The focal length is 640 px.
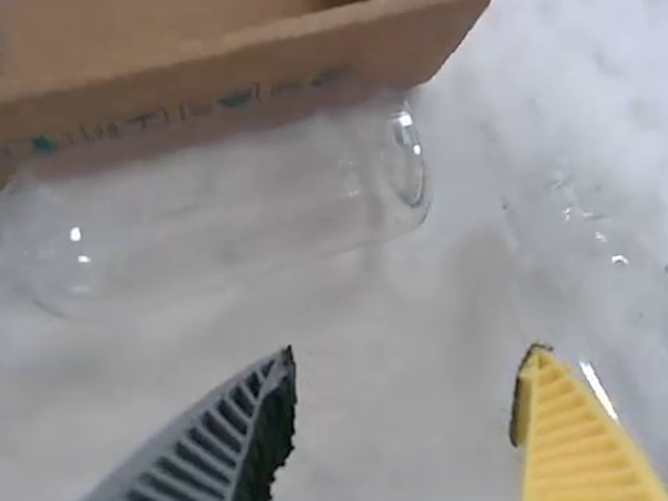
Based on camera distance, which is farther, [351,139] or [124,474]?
[351,139]

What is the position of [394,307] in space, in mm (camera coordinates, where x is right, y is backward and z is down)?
(18, -192, 17)

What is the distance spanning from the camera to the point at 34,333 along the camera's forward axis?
176 millimetres

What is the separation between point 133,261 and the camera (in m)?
0.184

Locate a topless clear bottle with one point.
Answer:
(211, 221)

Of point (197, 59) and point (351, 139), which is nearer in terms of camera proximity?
point (197, 59)

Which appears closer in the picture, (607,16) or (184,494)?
(184,494)

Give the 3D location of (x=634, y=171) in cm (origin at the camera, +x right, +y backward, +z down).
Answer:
(10.0, -21.5, -2.6)

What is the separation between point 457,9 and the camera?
15.7 cm

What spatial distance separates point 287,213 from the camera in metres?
0.194

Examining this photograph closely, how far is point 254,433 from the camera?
104mm

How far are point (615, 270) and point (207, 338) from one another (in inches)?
5.11

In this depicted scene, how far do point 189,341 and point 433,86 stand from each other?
112mm

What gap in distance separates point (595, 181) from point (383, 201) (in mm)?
73

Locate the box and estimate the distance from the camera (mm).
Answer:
[211,74], 153 mm

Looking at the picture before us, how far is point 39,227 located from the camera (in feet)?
0.596

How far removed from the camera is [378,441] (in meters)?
0.184

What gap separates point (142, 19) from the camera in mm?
201

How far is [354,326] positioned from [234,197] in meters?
0.052
